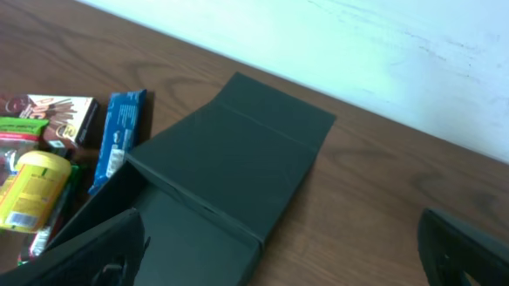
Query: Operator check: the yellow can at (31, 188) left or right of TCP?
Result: left
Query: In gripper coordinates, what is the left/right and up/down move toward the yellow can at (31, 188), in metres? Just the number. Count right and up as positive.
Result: (-0.295, -0.135)
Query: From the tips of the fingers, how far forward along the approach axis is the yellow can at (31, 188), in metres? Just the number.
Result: 0.202
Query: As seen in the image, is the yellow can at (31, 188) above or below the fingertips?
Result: above
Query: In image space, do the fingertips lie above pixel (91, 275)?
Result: yes
